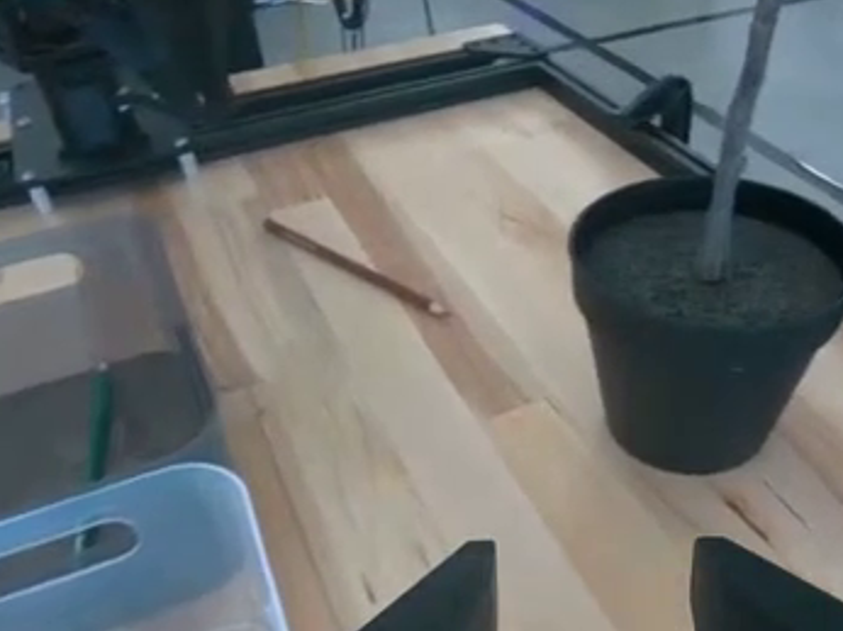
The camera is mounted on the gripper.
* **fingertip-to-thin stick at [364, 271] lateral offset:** Left: 11.0 cm.
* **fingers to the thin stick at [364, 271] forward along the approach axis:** 40.6 cm.
